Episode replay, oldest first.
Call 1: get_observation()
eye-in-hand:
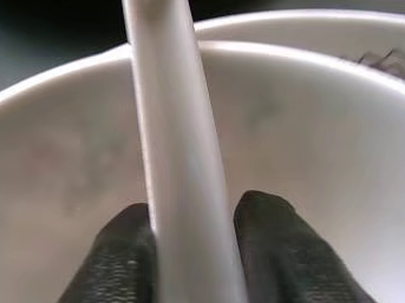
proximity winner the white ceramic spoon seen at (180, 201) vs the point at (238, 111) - the white ceramic spoon seen at (180, 201)
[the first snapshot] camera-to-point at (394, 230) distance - 11cm
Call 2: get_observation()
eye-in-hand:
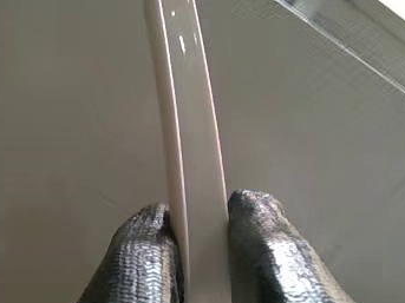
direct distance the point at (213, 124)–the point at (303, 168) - 31cm
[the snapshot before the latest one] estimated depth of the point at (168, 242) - 9cm
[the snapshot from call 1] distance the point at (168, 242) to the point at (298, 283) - 3cm
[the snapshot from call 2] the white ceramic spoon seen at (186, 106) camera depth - 10cm
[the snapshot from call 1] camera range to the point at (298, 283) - 7cm
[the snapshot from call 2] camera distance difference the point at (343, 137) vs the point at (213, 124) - 29cm
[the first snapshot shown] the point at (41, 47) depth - 17cm
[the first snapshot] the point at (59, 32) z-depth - 17cm
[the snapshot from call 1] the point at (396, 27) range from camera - 13cm
